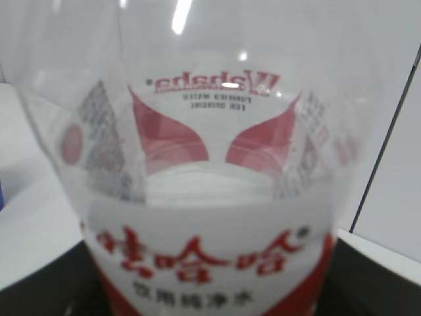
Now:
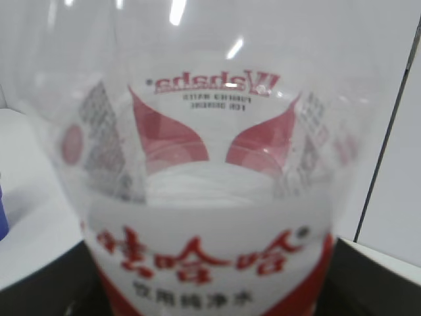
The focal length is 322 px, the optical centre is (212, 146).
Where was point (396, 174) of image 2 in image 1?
[396, 168]
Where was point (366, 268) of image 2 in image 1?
on the gripper
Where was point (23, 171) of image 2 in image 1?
[20, 147]
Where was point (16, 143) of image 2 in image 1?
[14, 119]
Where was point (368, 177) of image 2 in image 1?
[368, 170]
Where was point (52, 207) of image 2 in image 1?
[49, 184]
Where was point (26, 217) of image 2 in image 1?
[23, 193]
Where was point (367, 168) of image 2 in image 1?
[368, 161]
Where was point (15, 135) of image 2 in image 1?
[13, 110]
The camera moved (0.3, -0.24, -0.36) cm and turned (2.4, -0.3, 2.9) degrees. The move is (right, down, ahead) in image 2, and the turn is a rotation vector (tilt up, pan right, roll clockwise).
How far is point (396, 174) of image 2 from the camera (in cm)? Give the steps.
In image 1: (396, 168)
Lens distortion: small
With the camera's turn undone = (396, 168) rotated by (-2.4, 0.3, -2.9) degrees = (400, 172)
Parallax in x = 400 − 396 = 4 px, too small to triangulate
Depth by eye ≈ 34.6 cm
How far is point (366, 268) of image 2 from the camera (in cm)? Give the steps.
In image 1: it moves with the camera, so can't triangulate
Depth by eye ≈ 7.2 cm
